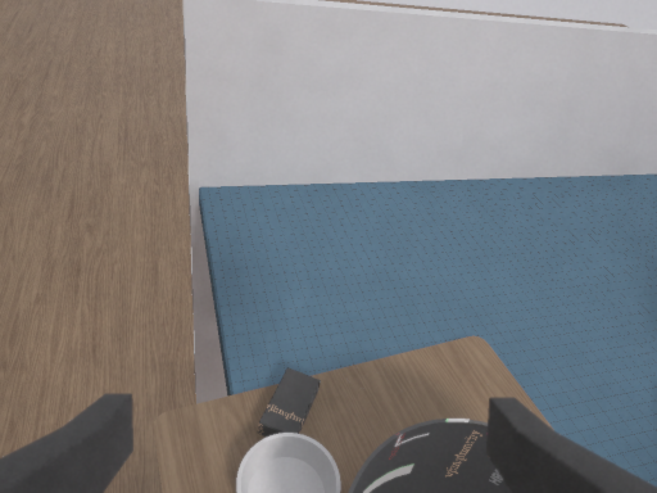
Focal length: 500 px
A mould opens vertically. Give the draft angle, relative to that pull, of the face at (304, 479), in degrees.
90 degrees.
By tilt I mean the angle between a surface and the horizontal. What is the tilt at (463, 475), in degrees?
87 degrees.
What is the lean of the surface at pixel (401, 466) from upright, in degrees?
2 degrees.
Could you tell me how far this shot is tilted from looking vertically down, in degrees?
51 degrees.
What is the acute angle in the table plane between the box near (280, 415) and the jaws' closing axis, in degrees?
70 degrees.
